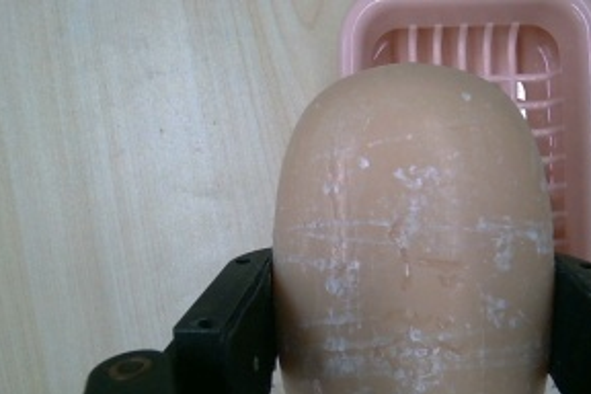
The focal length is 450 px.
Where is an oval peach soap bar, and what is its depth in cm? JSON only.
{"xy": [415, 226], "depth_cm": 7.1}
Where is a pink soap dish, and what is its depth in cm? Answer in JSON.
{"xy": [526, 44], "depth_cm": 14.6}
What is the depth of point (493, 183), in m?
0.07
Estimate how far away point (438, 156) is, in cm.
7.2
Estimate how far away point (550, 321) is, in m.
0.08
